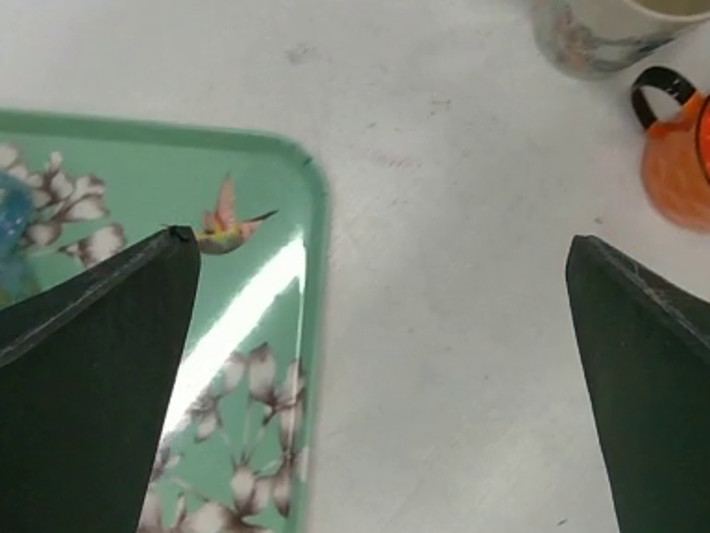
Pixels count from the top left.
Compared with the right side of the image, does the left side show less or more of the black handle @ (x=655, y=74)? less
If the next step is backing off from the black handle, which way, right or left in the camera image, should the gripper head? left
